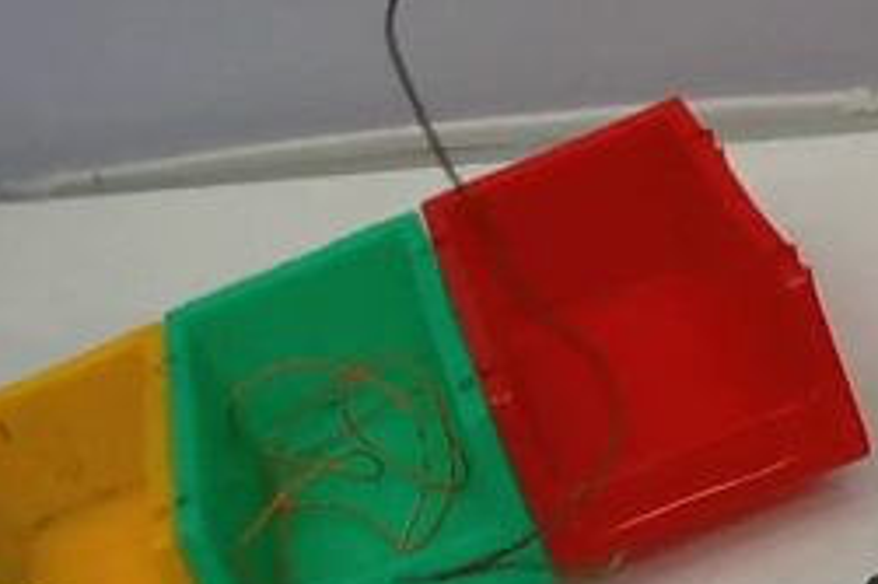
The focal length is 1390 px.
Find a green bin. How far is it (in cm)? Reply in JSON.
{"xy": [341, 491], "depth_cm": 59.2}
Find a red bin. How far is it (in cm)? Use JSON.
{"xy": [655, 333], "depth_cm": 59.2}
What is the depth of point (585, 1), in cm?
70.0
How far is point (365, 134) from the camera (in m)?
0.810
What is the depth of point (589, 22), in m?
0.709
